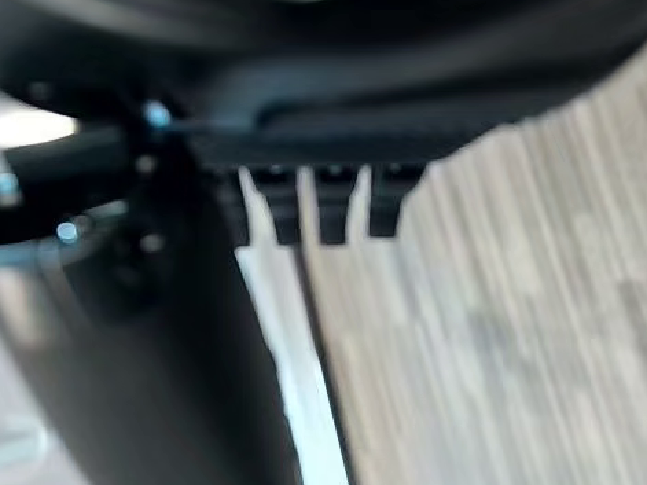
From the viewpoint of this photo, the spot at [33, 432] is 841 mm away.
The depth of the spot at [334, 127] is 64 mm.
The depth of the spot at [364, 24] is 51 mm.
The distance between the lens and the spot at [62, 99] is 59 mm.
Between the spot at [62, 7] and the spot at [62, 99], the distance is 16 mm.
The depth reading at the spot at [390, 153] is 76 mm.
